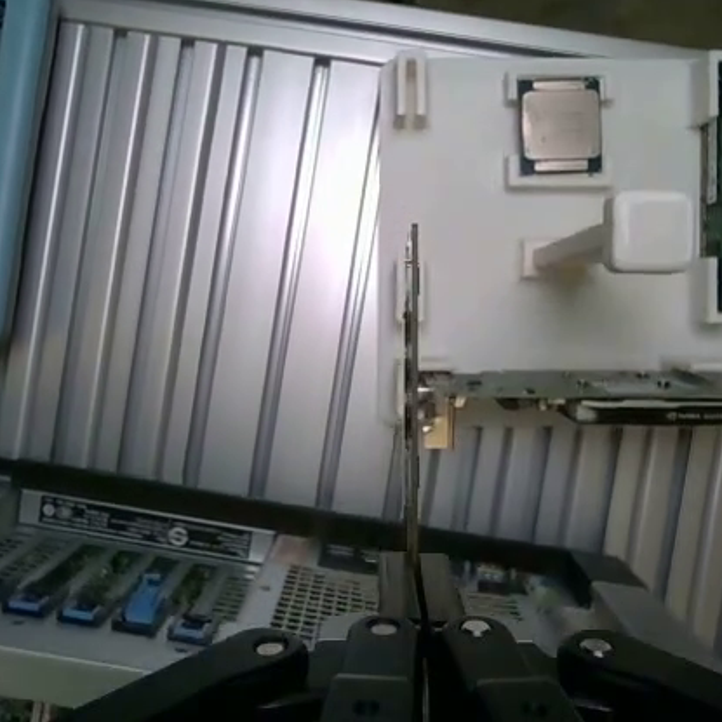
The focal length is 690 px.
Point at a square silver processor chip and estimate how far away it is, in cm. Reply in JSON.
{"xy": [561, 108], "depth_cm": 37.3}
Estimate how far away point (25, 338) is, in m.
0.395
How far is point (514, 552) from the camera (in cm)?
37.8
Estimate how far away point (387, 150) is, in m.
0.389
